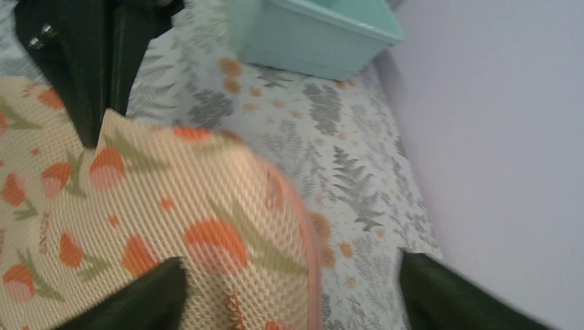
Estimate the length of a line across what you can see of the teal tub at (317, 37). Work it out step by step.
Physical size ≈ 28.4 cm
Edges: (234, 40), (401, 40)
Size in the image = 401 - 234 = 167 px
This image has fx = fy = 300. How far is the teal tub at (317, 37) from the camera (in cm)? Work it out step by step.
Distance = focal length × physical size / size in the image = 300 × 28.4 / 167 = 51.0 cm
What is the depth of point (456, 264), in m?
0.514
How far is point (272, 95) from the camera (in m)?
0.499
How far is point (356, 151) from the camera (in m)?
0.541
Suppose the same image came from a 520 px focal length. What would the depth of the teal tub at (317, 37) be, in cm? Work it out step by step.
Distance = focal length × physical size / size in the image = 520 × 28.4 / 167 = 88.4 cm
